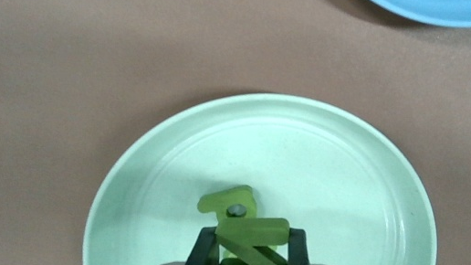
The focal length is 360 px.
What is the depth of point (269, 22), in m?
0.193
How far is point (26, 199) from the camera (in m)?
0.207
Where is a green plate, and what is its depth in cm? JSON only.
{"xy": [321, 171], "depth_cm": 20.6}
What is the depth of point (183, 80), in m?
0.197
